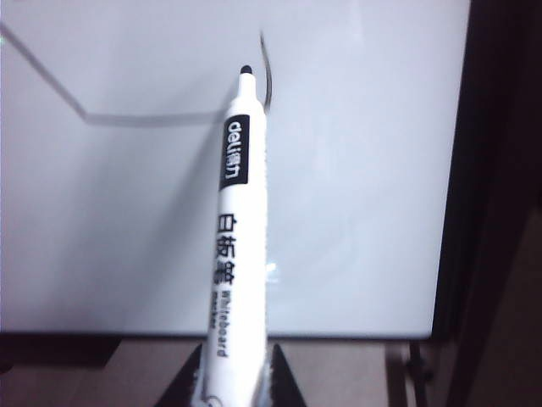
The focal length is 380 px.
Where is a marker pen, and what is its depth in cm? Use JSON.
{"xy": [235, 339], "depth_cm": 9.2}
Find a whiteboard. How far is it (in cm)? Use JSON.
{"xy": [110, 167], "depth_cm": 23.1}
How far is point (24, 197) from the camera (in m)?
0.26
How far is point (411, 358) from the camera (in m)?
0.99
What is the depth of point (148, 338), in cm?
40.6
